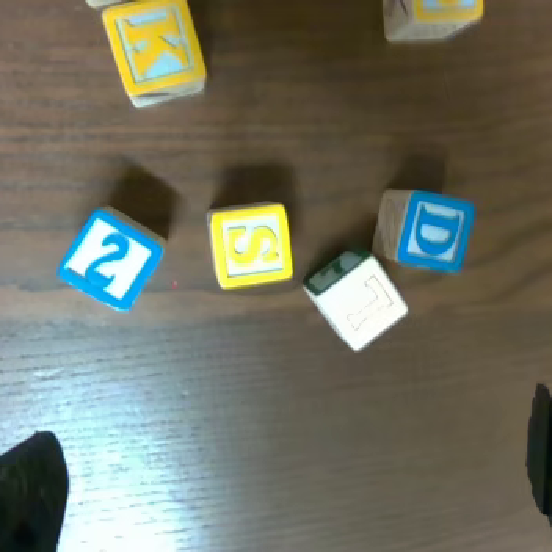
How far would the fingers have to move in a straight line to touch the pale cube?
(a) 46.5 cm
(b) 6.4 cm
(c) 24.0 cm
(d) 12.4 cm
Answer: d
